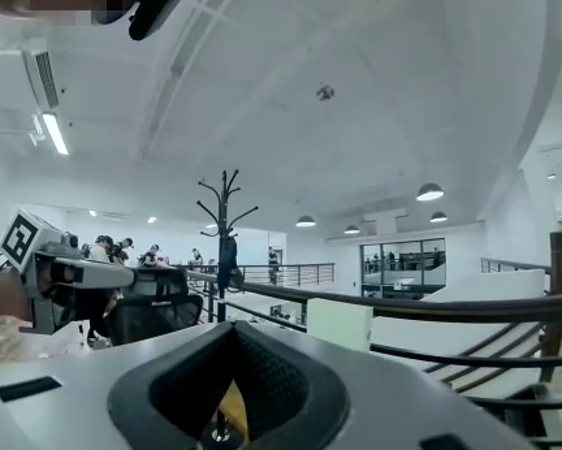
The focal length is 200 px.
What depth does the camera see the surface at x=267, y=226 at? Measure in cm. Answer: 596.9 cm.
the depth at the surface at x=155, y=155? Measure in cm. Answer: 378.9 cm.
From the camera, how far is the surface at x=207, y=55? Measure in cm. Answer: 185.1 cm.
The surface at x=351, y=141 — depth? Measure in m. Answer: 3.935 m.
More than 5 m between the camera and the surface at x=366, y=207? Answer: Yes.
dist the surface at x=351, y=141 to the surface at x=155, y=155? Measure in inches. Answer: 172.6 in.
